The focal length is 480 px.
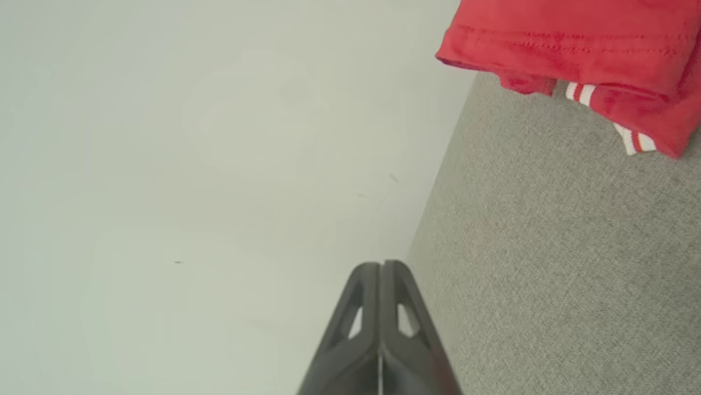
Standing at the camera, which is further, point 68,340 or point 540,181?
point 68,340

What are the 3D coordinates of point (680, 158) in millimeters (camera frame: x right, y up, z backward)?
(131, 16, -181)

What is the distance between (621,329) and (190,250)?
519 mm

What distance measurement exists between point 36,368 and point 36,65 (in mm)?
368

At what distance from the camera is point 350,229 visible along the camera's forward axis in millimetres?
607

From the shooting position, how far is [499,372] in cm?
26.0

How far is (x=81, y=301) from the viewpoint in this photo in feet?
1.981

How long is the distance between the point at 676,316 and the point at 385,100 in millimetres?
448

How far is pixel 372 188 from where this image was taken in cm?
59.7

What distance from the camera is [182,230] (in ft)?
1.967

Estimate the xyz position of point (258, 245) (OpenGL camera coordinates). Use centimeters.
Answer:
(-11.3, -6.1, -60.5)

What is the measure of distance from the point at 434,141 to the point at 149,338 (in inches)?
17.03

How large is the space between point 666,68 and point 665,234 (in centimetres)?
6.3

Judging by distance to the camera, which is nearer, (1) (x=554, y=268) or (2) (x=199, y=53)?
(1) (x=554, y=268)

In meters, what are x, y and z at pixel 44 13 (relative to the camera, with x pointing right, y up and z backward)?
(-0.305, 0.182, -0.533)

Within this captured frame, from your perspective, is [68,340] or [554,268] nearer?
[554,268]

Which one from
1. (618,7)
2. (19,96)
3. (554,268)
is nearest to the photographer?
(618,7)

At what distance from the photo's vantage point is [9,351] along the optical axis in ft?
2.017

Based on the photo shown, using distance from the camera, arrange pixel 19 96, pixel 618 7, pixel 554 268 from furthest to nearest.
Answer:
pixel 19 96 → pixel 554 268 → pixel 618 7

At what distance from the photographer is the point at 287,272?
0.610m

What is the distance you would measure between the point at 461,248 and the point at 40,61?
47.8 cm

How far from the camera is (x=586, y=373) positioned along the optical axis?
195 mm

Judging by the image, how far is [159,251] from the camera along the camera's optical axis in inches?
23.65
